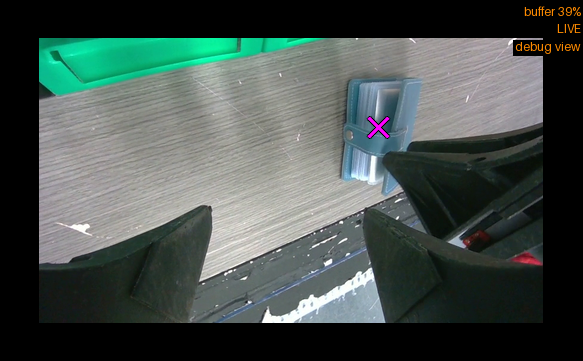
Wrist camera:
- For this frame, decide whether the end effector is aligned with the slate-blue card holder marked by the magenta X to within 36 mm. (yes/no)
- no
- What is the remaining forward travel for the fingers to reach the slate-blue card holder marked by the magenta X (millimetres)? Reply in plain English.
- 109 mm from the fingertips.
